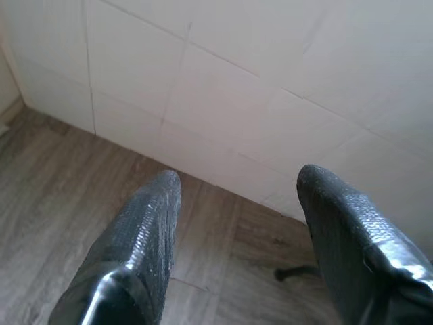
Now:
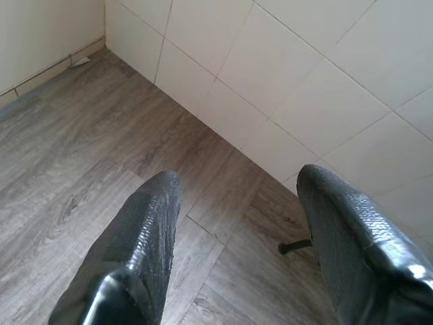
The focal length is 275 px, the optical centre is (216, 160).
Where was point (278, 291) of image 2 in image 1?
[286, 324]
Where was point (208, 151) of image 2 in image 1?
hidden
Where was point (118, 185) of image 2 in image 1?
hidden
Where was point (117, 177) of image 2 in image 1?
[80, 261]
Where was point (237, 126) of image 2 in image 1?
[200, 161]
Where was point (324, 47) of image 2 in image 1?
[275, 77]
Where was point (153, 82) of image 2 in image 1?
[94, 132]
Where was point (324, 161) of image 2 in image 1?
hidden
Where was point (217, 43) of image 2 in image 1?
[154, 87]
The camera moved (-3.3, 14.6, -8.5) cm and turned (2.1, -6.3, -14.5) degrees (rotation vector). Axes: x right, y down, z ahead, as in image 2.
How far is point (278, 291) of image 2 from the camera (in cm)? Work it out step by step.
Match in image 1: (286, 324)
Lens distortion: small
With the camera's turn undone = (286, 324) rotated by (-2.1, 6.3, 14.5) degrees = (273, 360)
Shift in y = 360 - 291 = 69 px
Pixels from centre = 360 - 160 = 200 px
Depth = (focal length * move down - pixels from centre * move ahead) / shift = (275 * 14.6 - 200 * (-8.5)) / 69 = (4015 - (-1700)) / 69 = 5715 / 69 = 82.8 cm
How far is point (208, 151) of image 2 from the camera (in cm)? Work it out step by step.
Match in image 1: hidden, so can't triangulate
Depth ≈ 95.3 cm
